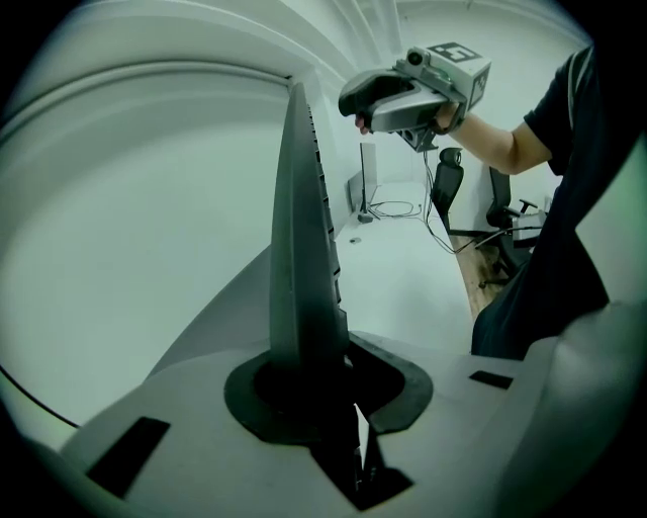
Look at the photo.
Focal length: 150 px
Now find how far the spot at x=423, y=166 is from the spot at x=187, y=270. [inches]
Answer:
~80.2 inches
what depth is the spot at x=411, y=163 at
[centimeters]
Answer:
~133.0 centimeters
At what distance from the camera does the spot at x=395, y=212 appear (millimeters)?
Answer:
~997 millimeters
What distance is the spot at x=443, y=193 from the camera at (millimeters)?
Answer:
~1110 millimeters
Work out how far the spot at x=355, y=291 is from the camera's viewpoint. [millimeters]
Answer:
~556 millimeters
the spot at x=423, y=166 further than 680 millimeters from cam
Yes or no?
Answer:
Yes
